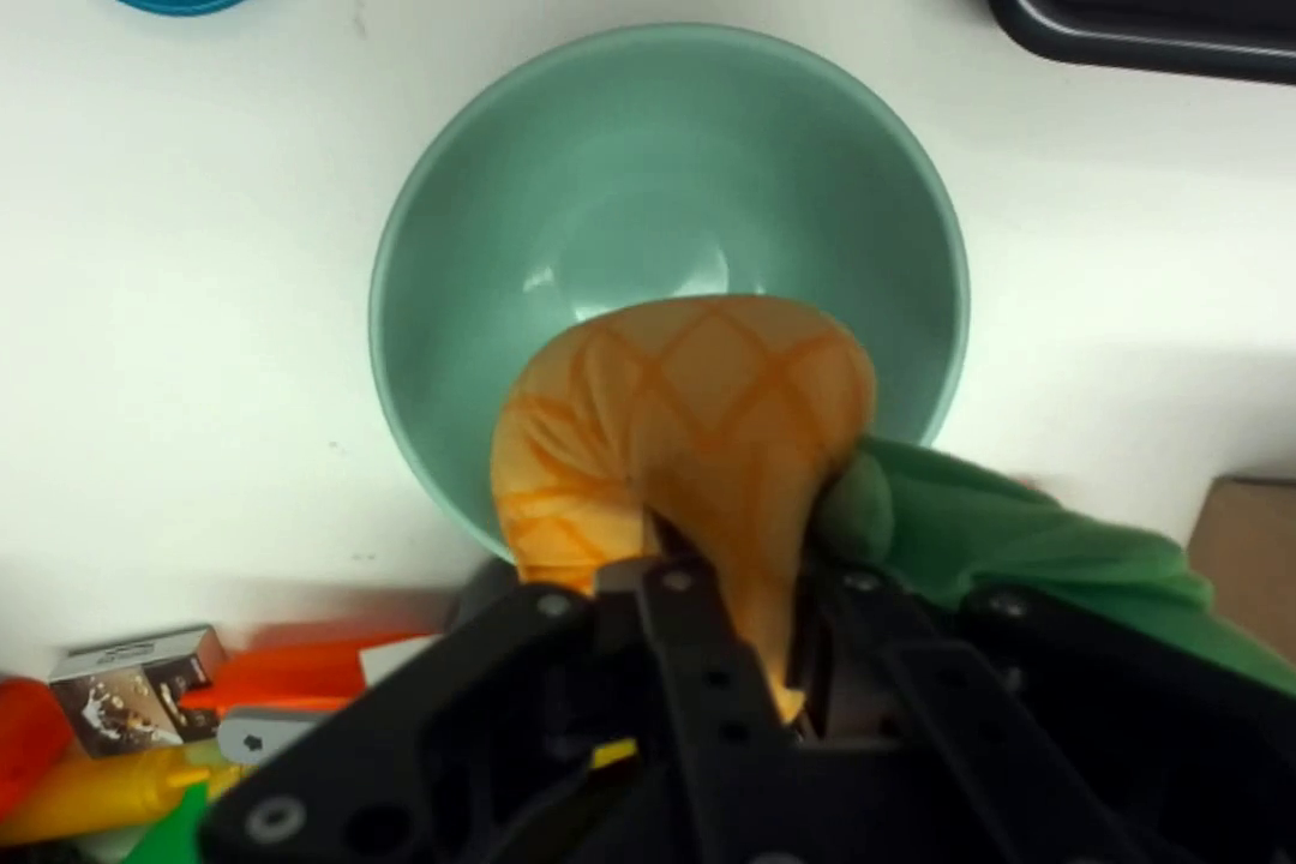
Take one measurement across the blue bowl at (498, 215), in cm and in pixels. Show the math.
Real span ≈ 15.9 cm
Edge pixels: (368, 342), (945, 191)
Span in the image = sqrt((945 - 368)^2 + (342 - 191)^2) = 596 px
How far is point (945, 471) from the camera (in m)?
0.147
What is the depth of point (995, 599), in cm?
12.0
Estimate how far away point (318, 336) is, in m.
0.347
